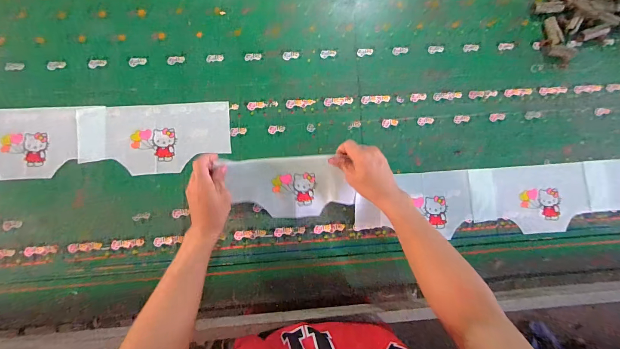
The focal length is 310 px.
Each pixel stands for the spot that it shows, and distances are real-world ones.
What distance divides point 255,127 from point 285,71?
13.0 centimetres

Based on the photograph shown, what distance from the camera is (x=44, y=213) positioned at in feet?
1.95

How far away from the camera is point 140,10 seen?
2.069ft

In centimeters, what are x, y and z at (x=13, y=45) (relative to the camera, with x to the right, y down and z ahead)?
(-58.1, -25.3, 61.5)

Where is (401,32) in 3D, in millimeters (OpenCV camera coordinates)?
(193, -297, 657)

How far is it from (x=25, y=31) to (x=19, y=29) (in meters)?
0.01

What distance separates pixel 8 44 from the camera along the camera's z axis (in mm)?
614

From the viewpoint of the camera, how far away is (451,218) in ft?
2.06

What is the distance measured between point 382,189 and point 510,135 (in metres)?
0.34

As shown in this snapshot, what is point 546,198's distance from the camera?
64.3 centimetres

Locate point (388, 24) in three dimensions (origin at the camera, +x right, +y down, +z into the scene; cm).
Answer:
(16.5, -31.5, 65.7)

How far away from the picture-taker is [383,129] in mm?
638

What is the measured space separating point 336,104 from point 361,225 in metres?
0.25

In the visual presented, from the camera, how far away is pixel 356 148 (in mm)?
542

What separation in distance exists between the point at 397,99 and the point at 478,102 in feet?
0.56

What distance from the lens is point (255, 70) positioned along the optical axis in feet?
2.08

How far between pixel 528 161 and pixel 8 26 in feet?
3.52

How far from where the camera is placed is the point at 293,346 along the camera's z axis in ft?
1.53
